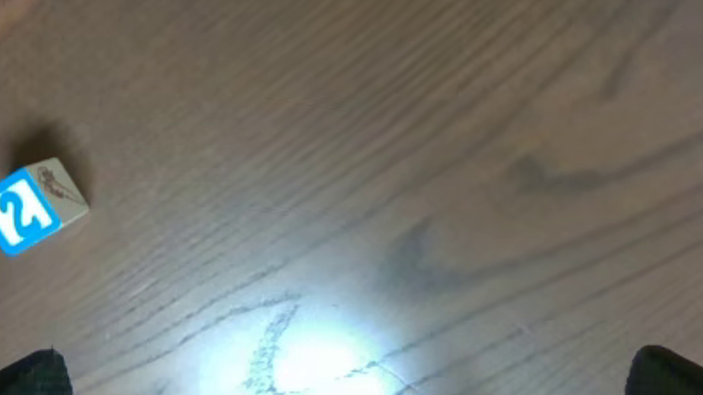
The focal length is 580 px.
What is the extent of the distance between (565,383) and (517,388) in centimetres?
2.5

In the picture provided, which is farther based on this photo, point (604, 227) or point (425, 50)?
point (604, 227)

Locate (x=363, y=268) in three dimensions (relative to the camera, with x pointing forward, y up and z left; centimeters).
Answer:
(28.4, -3.5, -0.6)

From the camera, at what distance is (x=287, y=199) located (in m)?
0.275

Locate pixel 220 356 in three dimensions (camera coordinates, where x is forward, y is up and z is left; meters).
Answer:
(0.292, -0.081, 0.066)

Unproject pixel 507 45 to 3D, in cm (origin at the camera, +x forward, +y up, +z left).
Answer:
(26.3, 7.0, -7.1)

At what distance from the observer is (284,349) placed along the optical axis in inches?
11.48

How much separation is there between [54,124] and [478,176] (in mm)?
201

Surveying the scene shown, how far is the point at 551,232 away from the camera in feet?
0.927

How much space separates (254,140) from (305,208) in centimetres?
4.0

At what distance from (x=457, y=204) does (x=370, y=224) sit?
0.140ft

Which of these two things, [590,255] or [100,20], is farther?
[590,255]

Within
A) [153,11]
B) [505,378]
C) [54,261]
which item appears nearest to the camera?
[153,11]

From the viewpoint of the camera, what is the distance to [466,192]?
0.277 m

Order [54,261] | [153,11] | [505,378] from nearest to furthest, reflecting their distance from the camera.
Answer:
[153,11], [54,261], [505,378]

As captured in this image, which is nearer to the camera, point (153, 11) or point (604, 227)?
point (153, 11)

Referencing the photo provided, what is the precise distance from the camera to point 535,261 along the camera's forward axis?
0.285 metres

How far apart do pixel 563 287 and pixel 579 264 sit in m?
0.014

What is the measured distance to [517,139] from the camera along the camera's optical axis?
272 millimetres

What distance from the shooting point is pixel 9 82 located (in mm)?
259

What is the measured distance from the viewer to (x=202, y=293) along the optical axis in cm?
28.4

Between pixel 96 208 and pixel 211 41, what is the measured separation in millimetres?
97

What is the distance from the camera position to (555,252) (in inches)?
11.21
